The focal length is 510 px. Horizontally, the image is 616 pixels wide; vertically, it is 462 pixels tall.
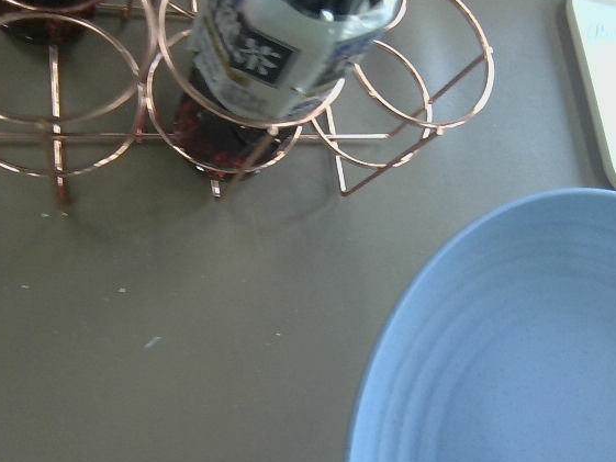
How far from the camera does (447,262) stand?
0.599 feet

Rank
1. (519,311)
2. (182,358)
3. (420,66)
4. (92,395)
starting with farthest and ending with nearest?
(420,66), (182,358), (92,395), (519,311)

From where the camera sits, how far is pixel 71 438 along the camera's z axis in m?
0.262

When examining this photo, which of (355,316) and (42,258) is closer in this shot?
(42,258)

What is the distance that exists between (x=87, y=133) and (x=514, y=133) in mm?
332

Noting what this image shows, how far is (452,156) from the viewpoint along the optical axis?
402mm

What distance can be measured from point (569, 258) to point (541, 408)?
0.200 feet

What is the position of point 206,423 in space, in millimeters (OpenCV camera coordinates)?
(-58, 110, 288)

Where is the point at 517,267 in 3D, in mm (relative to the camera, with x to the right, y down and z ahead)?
(83, 14, 201)

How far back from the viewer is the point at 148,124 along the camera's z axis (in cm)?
31.7

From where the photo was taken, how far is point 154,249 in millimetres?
302

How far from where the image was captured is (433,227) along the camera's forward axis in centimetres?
38.0

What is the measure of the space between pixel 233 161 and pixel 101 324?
0.380ft

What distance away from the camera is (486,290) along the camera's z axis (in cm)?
19.8

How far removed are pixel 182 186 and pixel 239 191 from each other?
3.6cm

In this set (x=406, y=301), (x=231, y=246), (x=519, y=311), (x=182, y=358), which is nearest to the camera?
(x=406, y=301)

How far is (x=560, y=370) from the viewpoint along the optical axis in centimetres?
20.4

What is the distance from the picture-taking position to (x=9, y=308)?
0.266m

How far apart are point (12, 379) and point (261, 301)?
140 millimetres

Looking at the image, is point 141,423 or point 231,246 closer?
point 141,423

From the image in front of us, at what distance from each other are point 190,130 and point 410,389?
178mm

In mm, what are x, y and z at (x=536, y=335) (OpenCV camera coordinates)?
(92, 42, 205)
